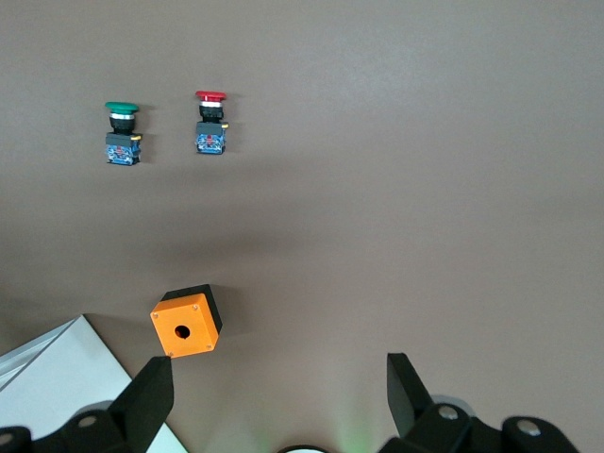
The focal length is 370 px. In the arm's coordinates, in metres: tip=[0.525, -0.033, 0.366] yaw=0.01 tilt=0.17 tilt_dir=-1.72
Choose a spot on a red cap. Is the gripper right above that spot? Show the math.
Red cap: at (214, 96)
Where the gripper would land: (300, 196)
Error right in the picture: about -0.106 m
Error up in the picture: about 0.134 m
Picture right, in the arm's axes = (cos(yaw), sin(yaw)) = (cos(0.01), sin(0.01)) = (1.000, 0.010)
Picture up, in the arm's axes = (-sin(yaw), cos(yaw)) = (-0.010, 1.000)
Move = error right * picture right + error up * picture up = -0.106 * (1.000, 0.010) + 0.134 * (-0.010, 1.000) = (-0.107, 0.133) m
Target = tip + move = (0.525, -0.033) + (-0.107, 0.133) = (0.418, 0.100) m
Length of the move = sqrt((-0.107)^2 + 0.133^2) = 0.171 m
Lined up (within 0.02 m)? 0.171 >= 0.02, so no
